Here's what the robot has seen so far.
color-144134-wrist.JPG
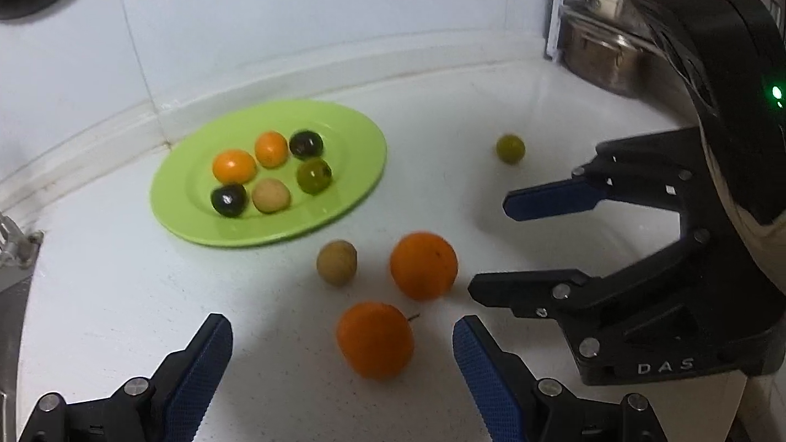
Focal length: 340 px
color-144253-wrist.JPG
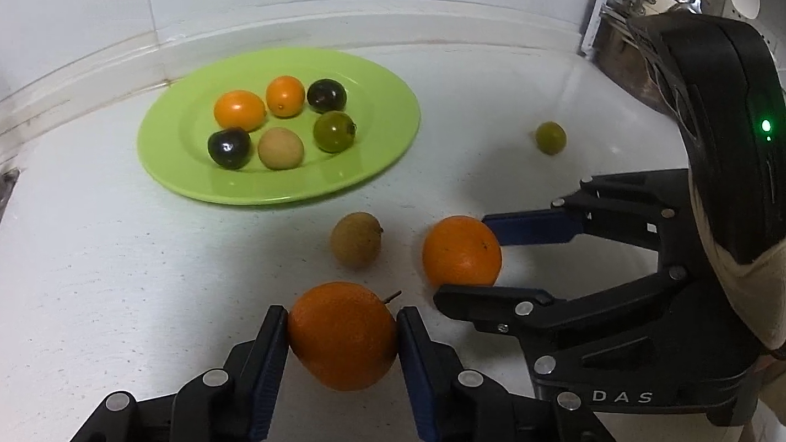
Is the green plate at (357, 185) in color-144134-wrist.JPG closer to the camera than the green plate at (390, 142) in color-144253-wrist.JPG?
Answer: no
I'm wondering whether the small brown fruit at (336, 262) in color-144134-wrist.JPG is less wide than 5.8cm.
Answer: yes
